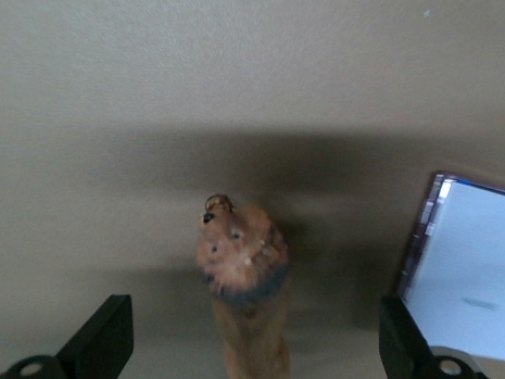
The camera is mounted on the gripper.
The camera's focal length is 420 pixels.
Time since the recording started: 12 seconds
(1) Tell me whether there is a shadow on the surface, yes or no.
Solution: Yes, there is.
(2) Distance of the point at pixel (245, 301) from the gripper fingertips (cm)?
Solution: 2.2 cm
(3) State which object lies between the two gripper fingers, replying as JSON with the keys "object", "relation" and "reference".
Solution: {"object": "brownish-orange figurine-like object", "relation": "between", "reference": "two gripper fingers"}
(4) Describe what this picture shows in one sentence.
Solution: A brownish-orange object resembling an animal figurine sits on a plain greyish surface between two black gripper fingers, with a flat, pale blue-topped object at the right edge.
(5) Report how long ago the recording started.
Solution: The recording started 12 seconds ago.
